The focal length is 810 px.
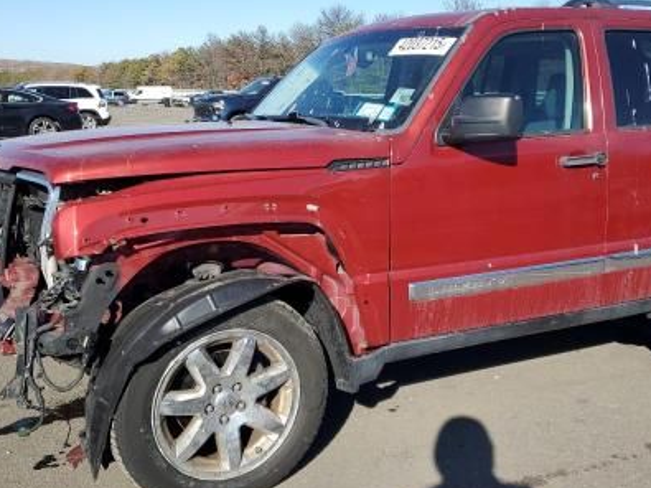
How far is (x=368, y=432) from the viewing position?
4.16 m

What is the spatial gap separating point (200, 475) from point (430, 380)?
6.03ft

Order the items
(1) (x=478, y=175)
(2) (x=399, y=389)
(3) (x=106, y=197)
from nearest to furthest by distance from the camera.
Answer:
1. (3) (x=106, y=197)
2. (1) (x=478, y=175)
3. (2) (x=399, y=389)

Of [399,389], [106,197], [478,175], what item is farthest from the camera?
[399,389]

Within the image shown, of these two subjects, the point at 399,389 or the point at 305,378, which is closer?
the point at 305,378

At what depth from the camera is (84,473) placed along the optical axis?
3818 millimetres

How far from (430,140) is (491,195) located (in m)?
0.43

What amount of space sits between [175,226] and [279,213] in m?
0.44

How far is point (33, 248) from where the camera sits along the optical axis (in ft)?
12.9

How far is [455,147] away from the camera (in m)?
3.79

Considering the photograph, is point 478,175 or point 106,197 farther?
point 478,175

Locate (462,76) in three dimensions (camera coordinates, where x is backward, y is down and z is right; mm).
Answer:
(-3821, -798, 653)

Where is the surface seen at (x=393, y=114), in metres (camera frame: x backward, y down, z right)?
(-3.84, -0.62, 0.32)

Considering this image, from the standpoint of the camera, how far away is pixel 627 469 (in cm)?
370

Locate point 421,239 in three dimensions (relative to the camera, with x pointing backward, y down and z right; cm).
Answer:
(-378, -2, 45)

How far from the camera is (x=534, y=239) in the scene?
4.06 meters

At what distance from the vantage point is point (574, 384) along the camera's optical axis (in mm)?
4769

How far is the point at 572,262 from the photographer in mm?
4187

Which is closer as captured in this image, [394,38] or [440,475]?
[440,475]

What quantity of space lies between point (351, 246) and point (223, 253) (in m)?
0.57

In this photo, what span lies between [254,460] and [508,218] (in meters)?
1.67

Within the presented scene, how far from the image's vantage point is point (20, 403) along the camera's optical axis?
3406 millimetres

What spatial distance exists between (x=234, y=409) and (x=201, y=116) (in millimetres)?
25751
